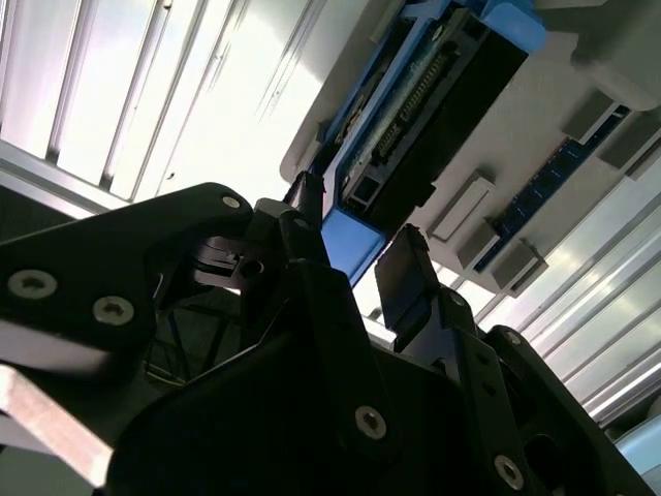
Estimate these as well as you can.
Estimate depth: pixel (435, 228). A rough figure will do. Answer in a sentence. Seen from the camera, pixel (435, 228) lies at a depth of 297 mm.
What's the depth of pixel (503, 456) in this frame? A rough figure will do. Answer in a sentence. Pixel (503, 456) is at a depth of 69 mm.
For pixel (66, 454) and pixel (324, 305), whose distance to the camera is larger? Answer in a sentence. Given pixel (66, 454) and pixel (324, 305), the farther one from the lens is pixel (324, 305).
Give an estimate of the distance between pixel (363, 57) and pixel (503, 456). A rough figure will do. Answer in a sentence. The real-world distance between pixel (363, 57) and pixel (503, 456) is approximately 238 mm.
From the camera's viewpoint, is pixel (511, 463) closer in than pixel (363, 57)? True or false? true
